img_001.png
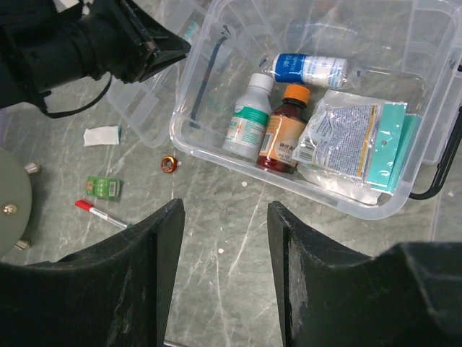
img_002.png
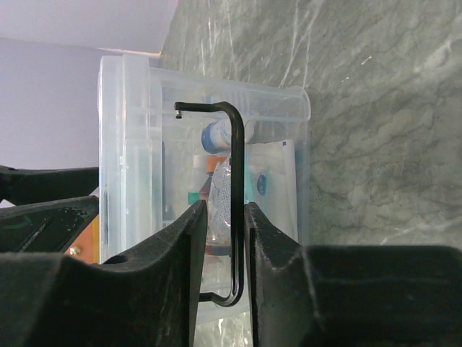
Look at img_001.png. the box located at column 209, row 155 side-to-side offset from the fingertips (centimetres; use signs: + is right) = -2.2
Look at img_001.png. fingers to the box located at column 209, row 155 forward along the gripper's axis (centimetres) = 9.5
